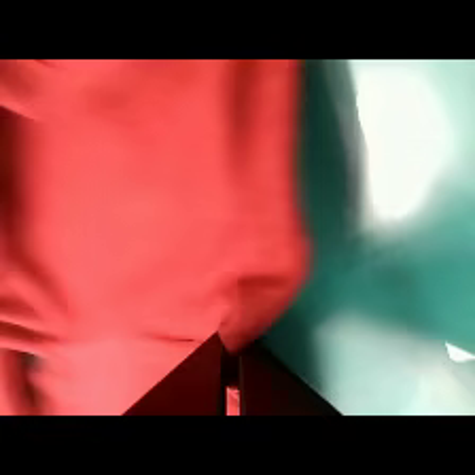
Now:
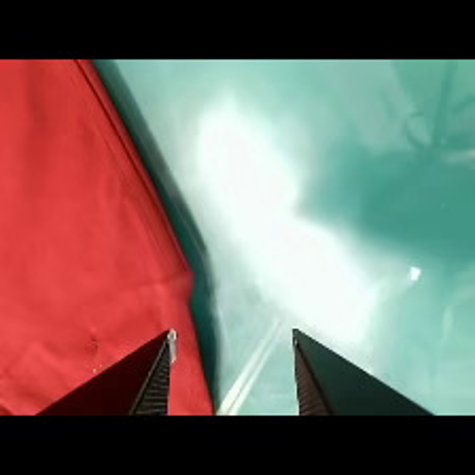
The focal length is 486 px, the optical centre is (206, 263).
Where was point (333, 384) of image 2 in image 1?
on the gripper
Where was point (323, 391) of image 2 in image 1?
on the gripper
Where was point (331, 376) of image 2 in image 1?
on the gripper
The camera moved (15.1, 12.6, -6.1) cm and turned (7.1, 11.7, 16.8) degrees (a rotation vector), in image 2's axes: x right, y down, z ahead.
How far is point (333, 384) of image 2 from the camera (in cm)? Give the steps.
Match in image 1: it moves with the camera, so can't triangulate
Depth ≈ 12.0 cm
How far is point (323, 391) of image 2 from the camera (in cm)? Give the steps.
Match in image 1: it moves with the camera, so can't triangulate
Depth ≈ 12.6 cm
